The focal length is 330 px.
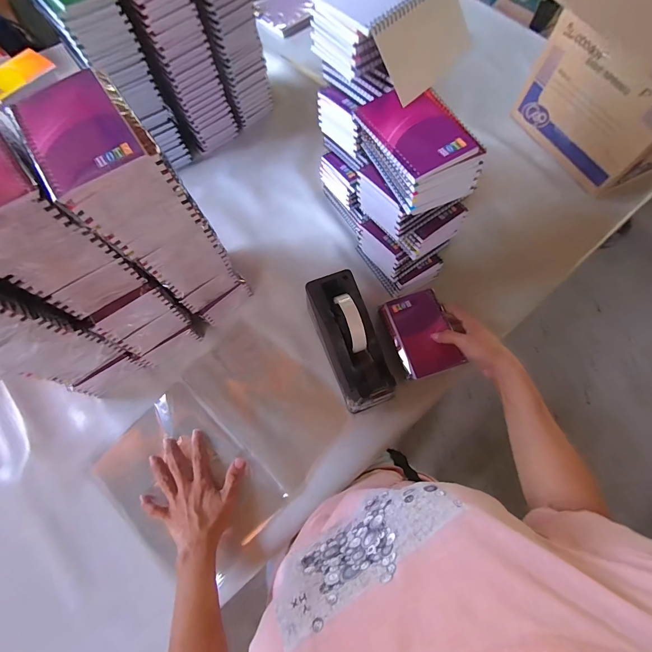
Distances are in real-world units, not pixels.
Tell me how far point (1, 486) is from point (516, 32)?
4.725 feet

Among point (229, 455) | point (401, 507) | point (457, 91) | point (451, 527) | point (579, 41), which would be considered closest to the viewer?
point (451, 527)

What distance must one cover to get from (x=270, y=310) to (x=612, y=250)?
5.424ft

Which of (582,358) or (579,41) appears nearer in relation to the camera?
(579,41)

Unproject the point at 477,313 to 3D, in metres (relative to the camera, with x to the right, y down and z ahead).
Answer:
(0.327, -0.026, 0.722)

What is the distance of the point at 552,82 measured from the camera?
0.647 m

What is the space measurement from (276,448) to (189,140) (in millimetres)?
623

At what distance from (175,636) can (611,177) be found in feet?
3.169

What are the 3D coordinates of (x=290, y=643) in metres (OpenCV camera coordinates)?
(-0.023, 0.204, 0.214)

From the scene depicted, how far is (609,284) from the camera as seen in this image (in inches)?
55.86

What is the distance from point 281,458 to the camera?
0.506 meters

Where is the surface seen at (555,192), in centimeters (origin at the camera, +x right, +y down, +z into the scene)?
(46.2, -26.9, 67.2)

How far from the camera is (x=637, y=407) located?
135.9 cm

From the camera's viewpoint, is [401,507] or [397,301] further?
[397,301]

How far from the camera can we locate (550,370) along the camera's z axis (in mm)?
1338

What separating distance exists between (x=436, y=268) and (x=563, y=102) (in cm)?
43.7

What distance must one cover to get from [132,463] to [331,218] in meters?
0.542

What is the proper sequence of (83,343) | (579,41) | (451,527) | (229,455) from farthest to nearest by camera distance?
(579,41) > (229,455) > (83,343) > (451,527)

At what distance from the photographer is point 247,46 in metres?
0.628

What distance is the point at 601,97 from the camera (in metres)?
0.593

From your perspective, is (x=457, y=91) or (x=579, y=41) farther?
(x=457, y=91)

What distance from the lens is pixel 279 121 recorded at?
78.0 cm

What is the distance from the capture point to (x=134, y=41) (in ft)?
1.715
